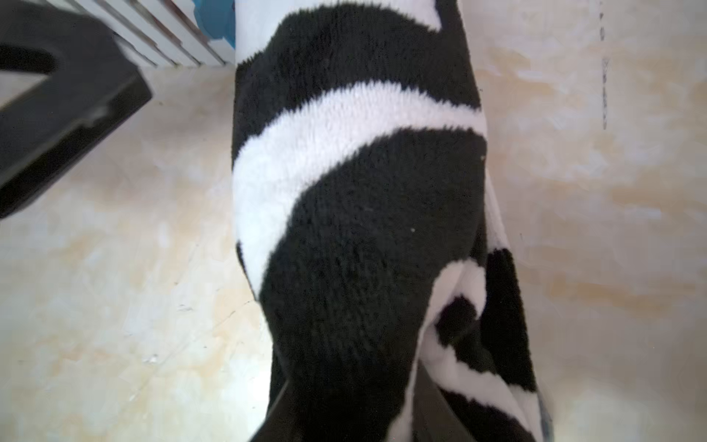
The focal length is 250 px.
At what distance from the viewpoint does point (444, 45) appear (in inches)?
3.15

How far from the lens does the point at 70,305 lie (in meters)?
0.238

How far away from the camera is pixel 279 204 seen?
0.228ft

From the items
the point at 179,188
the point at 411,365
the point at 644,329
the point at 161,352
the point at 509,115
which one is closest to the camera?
the point at 411,365

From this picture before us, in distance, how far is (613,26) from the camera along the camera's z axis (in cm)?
14.9

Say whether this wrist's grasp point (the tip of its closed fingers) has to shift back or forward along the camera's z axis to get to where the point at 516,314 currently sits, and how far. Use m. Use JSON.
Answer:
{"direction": "forward", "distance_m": 0.022}

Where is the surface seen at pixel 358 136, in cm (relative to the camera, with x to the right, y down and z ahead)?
(0.2, -2.1, 6.9)

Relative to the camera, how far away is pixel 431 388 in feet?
0.221

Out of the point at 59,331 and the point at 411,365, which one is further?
the point at 59,331

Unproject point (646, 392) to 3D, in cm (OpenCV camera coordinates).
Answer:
(13.8, 7.6, 11.6)

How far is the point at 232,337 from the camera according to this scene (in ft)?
0.599

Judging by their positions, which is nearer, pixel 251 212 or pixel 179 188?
pixel 251 212

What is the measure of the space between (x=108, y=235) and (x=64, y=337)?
3.75 inches

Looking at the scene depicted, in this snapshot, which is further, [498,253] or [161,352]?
[161,352]

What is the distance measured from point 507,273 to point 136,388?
11.09 inches

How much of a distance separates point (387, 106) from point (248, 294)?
0.167 meters

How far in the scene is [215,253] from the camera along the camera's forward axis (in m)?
0.201

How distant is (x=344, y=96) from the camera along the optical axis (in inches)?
2.79

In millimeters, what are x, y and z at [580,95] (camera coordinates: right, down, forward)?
(136, -69, 147)

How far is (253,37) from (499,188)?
14.6 centimetres

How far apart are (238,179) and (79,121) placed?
49 millimetres

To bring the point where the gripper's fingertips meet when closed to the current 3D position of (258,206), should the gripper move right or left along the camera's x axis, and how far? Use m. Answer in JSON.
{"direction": "left", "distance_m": 0.028}

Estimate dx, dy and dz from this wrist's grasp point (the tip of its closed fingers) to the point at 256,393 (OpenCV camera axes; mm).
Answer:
(-67, 61, 74)

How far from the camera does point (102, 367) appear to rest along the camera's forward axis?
8.38 inches

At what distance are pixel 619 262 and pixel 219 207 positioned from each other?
0.869 feet

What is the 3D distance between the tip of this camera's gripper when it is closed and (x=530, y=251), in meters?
0.115

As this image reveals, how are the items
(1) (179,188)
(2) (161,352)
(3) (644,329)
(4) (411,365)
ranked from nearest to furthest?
1. (4) (411,365)
2. (3) (644,329)
3. (2) (161,352)
4. (1) (179,188)
